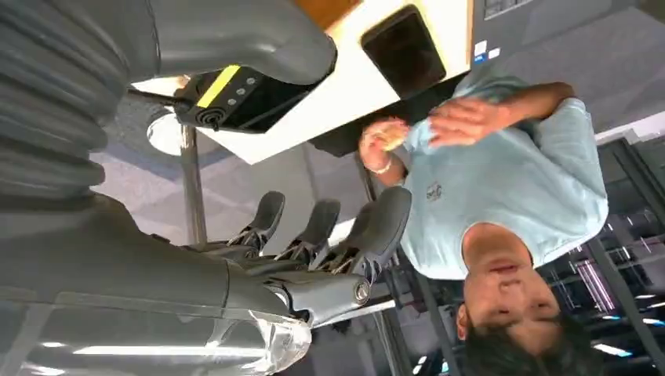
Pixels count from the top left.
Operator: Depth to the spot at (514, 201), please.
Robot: 0.637 meters
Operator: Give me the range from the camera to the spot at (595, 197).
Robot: 0.603 meters
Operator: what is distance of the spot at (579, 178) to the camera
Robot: 0.618 meters
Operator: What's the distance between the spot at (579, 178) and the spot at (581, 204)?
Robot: 0.049 meters
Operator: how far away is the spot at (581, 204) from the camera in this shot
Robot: 0.606 meters
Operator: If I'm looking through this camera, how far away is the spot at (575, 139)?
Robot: 0.626 meters
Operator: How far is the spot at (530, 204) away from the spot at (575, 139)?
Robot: 0.148 meters
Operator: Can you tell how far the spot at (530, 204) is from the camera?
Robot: 0.629 meters
